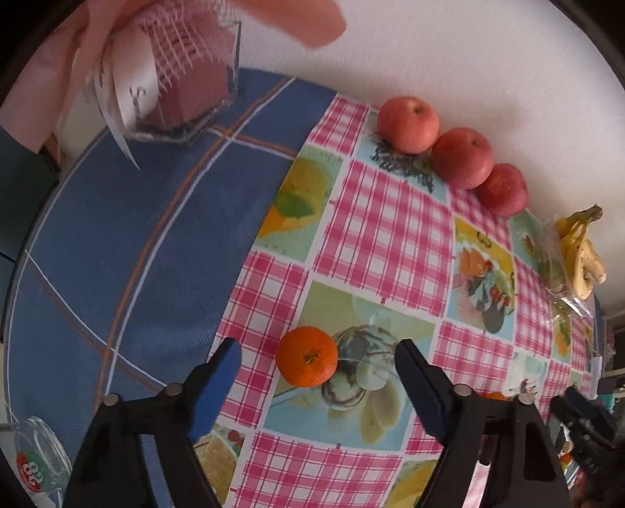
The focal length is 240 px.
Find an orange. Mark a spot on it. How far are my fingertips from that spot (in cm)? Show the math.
Where the fingertips would meet: pixel (316, 337), depth ~ 13.1 cm
Orange: pixel (307, 353), depth ~ 13.4 cm
Ahead = object depth - fingertip depth = 13.4 - 13.1 = 0.3 cm
Right of the fingertips ~ -0.5 cm
Down from the fingertips ~ 1.1 cm
Total distance = sqrt(ahead**2 + right**2 + down**2) = sqrt(0.3**2 + (-0.5)**2 + 1.1**2) = 1.2 cm
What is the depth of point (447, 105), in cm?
22.6
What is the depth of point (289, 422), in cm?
14.7
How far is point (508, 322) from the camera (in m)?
0.206
